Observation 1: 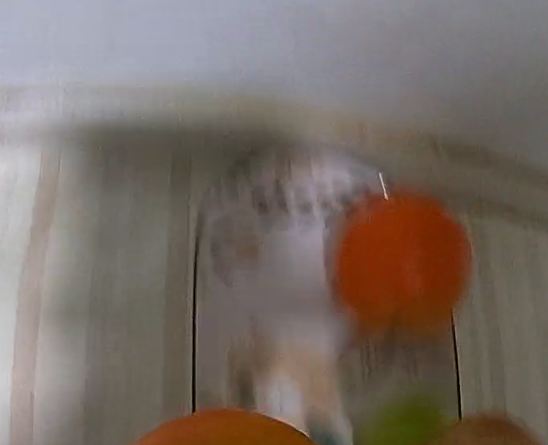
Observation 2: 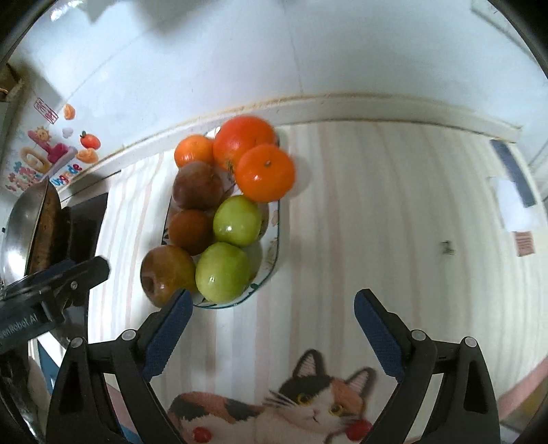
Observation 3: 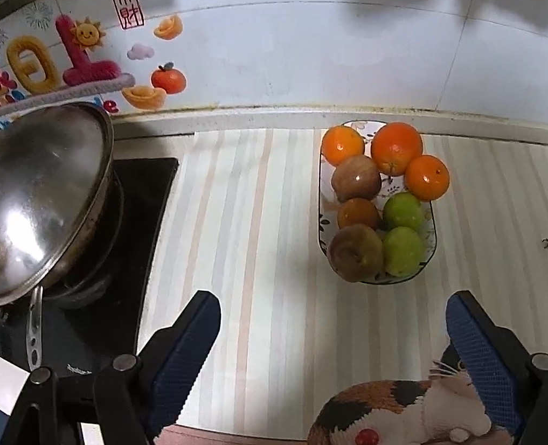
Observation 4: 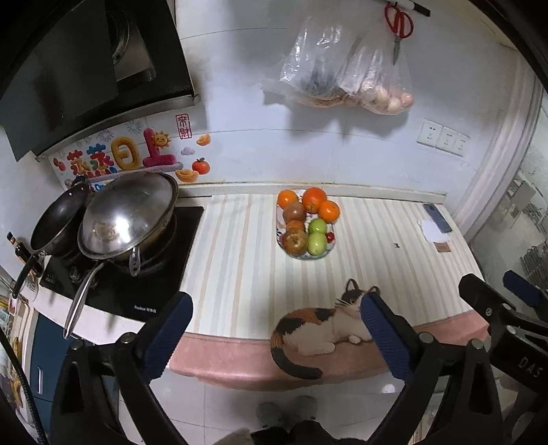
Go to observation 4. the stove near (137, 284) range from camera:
0.463 m
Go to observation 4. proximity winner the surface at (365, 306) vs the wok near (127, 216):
The surface at (365, 306)
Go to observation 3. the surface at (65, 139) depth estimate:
0.366 m
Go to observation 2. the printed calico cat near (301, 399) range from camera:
0.179 m
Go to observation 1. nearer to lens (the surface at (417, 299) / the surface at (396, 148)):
The surface at (417, 299)
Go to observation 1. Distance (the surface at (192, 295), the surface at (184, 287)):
0.006 m
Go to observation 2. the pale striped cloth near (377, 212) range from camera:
0.235 m
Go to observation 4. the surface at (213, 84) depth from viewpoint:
0.428 m
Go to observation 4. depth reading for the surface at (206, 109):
0.481 m
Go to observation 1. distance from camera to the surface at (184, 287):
0.269 m
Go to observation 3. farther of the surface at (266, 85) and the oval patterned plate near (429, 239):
The surface at (266, 85)
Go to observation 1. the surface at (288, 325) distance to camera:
0.270 m
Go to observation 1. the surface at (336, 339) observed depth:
0.275 m
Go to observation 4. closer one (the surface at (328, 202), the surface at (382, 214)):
The surface at (328, 202)
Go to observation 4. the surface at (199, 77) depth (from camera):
0.406 m
